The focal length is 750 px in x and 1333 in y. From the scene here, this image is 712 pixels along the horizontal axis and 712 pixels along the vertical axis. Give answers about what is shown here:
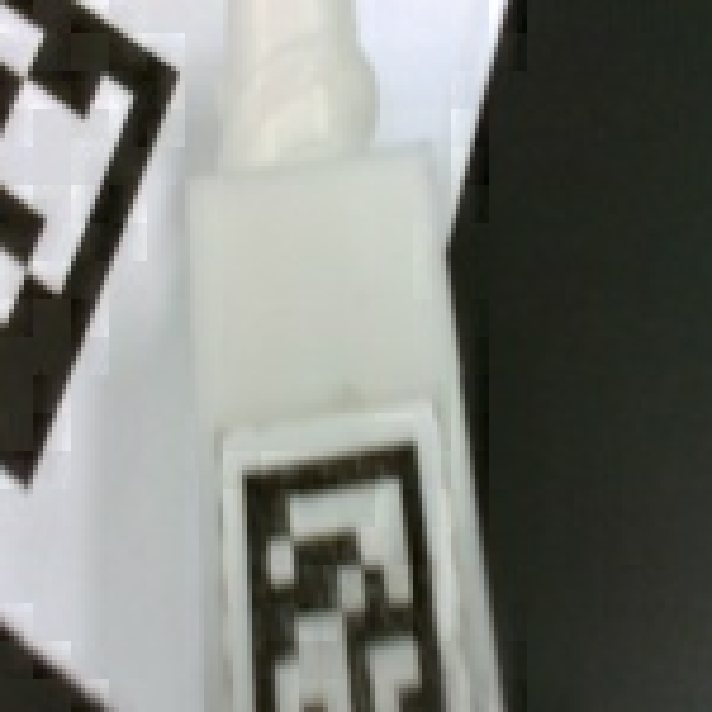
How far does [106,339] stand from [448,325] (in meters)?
0.058

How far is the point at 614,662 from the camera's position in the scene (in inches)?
4.41

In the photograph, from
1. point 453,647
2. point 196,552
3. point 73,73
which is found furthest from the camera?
point 73,73

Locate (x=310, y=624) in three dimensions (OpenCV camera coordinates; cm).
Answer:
(-0.5, 1.6, 8.1)

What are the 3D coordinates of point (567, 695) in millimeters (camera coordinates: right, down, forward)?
(31, 28, 110)

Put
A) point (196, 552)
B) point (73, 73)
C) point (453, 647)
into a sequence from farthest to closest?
point (73, 73) > point (196, 552) > point (453, 647)

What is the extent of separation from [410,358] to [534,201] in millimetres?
51

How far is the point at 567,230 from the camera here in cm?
13.1

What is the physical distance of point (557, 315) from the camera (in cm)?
12.6

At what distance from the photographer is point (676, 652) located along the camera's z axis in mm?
113

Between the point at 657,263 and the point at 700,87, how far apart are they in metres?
0.024

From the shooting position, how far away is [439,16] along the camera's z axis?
14.0 cm

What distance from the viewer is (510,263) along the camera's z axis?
128 millimetres

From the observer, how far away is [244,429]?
0.086 metres

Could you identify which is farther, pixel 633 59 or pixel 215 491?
pixel 633 59

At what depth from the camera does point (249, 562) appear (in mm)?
83

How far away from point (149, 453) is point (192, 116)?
36 mm

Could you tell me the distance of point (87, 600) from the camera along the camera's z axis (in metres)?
0.108

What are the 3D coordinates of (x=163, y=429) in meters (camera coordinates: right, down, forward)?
(-0.030, 0.006, 0.116)

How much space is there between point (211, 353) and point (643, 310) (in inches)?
2.97

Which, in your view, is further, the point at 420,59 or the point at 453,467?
the point at 420,59

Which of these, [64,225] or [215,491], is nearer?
[215,491]

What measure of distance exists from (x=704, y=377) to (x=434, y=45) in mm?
55
